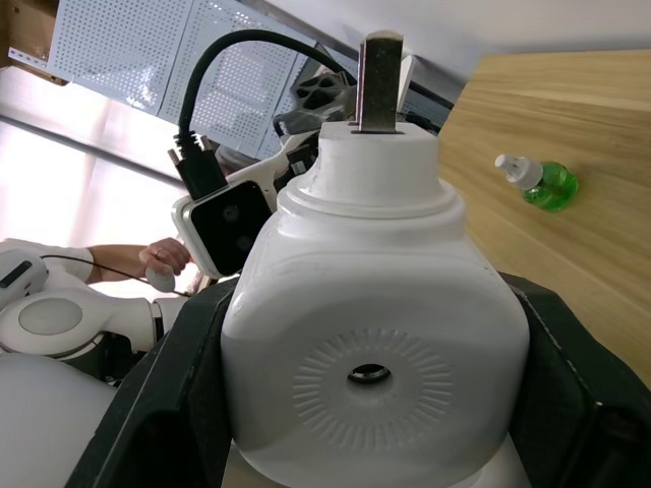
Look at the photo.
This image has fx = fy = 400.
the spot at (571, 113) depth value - 40.7 centimetres
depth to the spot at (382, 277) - 6.4 centimetres
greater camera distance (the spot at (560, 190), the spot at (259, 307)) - the spot at (560, 190)
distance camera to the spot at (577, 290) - 33.2 centimetres
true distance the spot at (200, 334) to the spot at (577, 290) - 35.2 centimetres
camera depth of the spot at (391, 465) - 7.8 centimetres
